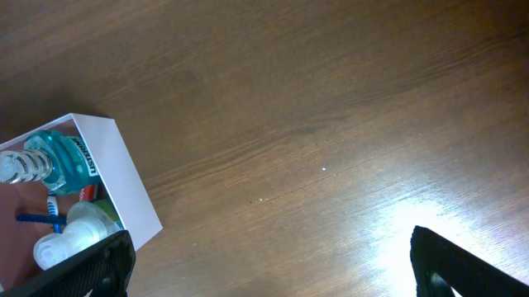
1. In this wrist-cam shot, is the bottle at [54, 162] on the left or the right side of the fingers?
left
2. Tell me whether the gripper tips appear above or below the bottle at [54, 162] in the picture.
below
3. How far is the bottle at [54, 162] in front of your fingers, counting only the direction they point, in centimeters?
17.9 cm
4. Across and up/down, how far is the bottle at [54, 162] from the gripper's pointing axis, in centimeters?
left by 22.4 cm, down by 6.1 cm
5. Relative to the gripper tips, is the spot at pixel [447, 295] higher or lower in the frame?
lower
